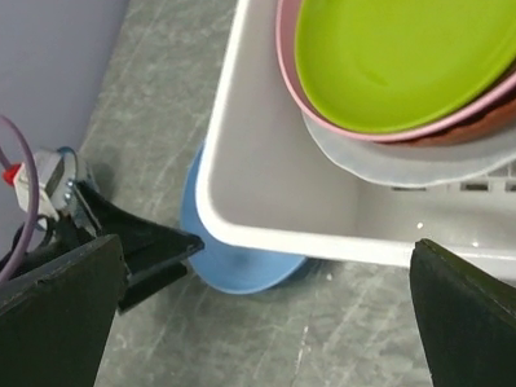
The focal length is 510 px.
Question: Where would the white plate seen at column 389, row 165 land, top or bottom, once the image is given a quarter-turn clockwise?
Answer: bottom

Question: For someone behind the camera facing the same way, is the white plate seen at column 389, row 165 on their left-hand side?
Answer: no

